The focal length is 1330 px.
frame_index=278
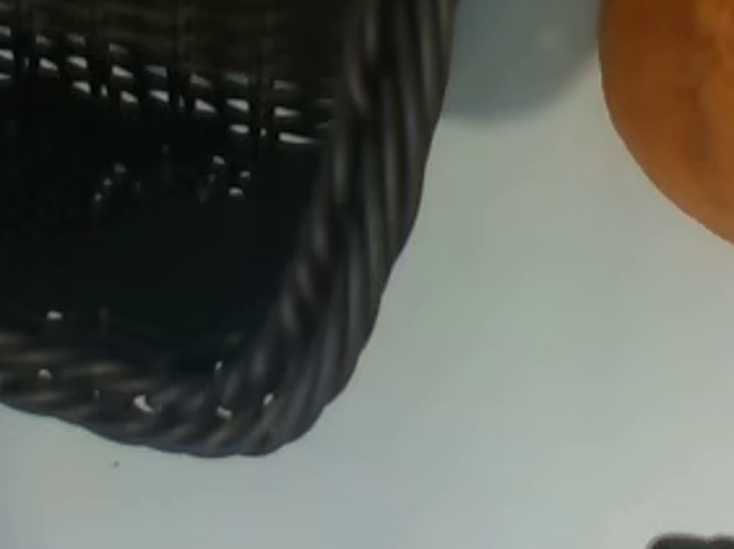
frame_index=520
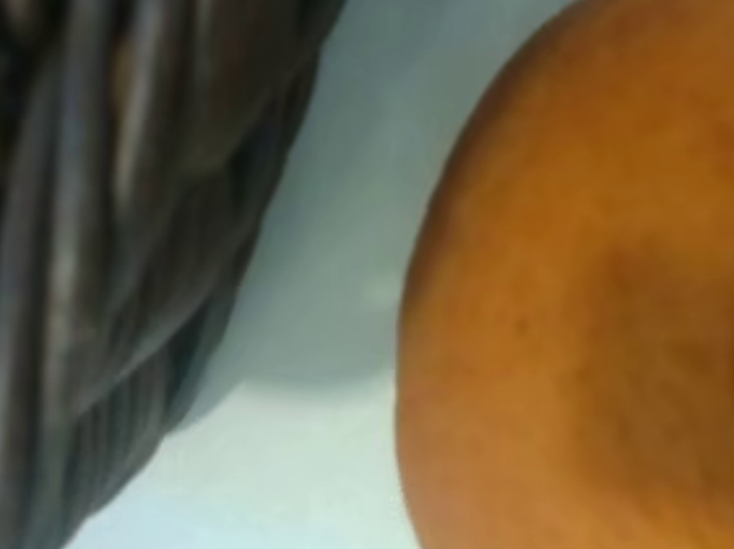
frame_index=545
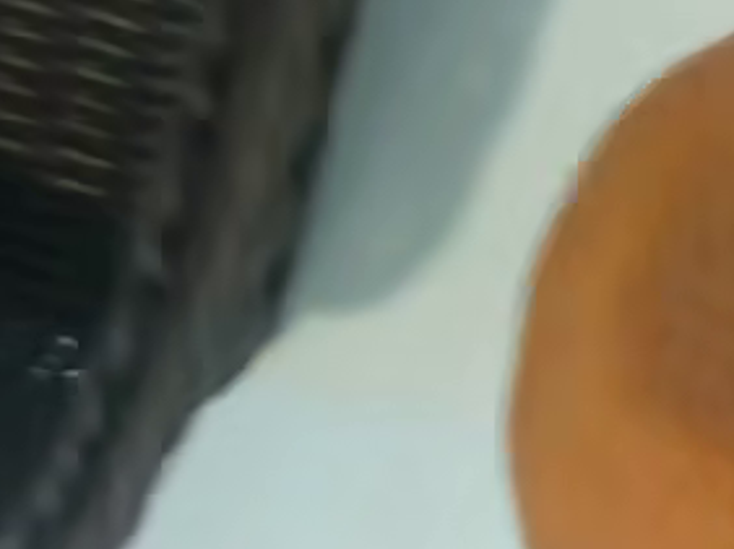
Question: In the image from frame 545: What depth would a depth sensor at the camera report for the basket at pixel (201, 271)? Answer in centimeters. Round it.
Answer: Approx. 20 cm.

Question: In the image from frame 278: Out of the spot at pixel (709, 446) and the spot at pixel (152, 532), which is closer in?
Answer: The spot at pixel (709, 446).

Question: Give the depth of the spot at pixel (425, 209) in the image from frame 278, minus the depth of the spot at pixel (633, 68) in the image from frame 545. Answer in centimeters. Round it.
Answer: 8 cm.

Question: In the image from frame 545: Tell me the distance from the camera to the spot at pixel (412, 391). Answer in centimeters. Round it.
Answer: Approx. 29 cm.

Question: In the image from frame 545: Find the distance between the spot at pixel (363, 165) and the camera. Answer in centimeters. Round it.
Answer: Approx. 29 cm.

